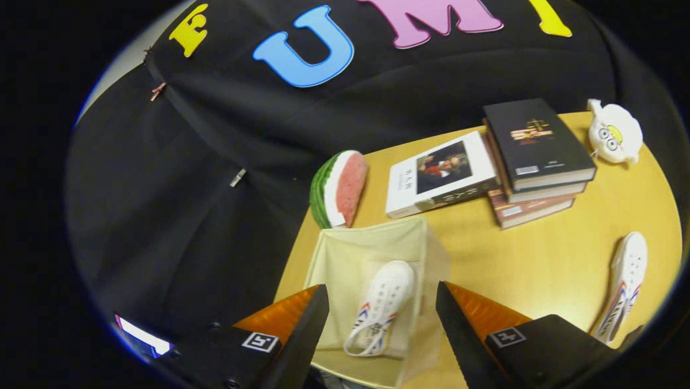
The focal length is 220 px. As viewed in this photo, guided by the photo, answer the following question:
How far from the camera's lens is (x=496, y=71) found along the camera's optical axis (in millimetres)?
450

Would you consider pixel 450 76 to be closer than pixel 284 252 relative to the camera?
Yes

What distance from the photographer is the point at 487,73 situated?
47.0cm

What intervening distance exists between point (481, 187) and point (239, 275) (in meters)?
1.10

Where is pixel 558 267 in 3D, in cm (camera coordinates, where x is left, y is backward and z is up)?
(-35.8, -21.4, -14.4)

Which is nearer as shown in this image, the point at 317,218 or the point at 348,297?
the point at 348,297

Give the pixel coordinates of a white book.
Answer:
(439, 174)

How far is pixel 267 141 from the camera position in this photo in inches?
37.93

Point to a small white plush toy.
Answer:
(614, 131)

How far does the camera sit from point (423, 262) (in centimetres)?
24.6

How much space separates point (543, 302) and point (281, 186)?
117.0 cm

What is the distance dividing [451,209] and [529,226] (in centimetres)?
18.6

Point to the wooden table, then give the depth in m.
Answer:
(535, 260), 0.255 m

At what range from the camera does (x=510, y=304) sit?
0.783ft

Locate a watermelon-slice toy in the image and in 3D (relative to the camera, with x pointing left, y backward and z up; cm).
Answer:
(339, 189), at (1.7, -59.7, 1.7)

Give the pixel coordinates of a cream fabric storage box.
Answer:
[416,247]

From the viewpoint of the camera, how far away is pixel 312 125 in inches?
33.05

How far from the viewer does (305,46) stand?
556 mm

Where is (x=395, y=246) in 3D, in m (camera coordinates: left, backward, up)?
(-0.085, -0.354, -0.101)

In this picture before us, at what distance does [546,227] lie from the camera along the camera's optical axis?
0.892 feet

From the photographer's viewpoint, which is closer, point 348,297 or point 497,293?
point 497,293

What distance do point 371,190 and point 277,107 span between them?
55.0 cm
